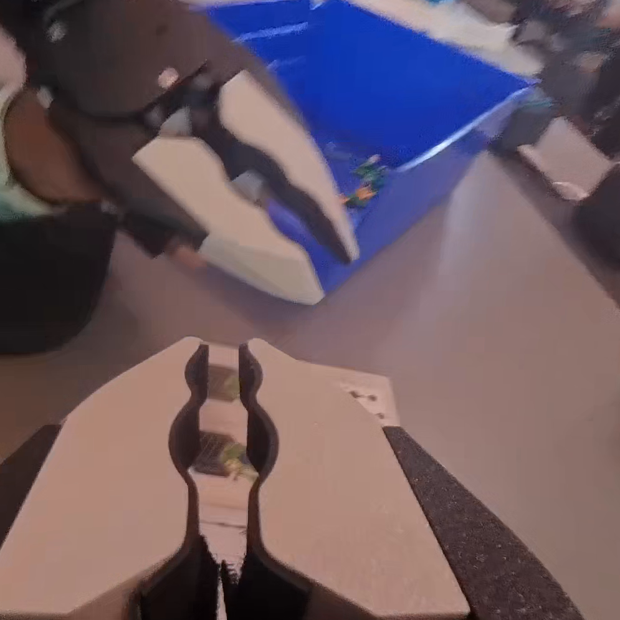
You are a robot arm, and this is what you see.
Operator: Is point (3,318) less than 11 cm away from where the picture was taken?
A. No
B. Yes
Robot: A
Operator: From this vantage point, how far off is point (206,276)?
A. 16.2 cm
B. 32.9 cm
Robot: B
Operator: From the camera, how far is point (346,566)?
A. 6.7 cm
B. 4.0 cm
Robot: A
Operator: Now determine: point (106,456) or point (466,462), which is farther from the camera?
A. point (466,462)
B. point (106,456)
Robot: A
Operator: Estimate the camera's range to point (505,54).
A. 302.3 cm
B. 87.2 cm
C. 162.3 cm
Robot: B
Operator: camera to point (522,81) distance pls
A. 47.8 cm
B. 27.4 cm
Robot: A
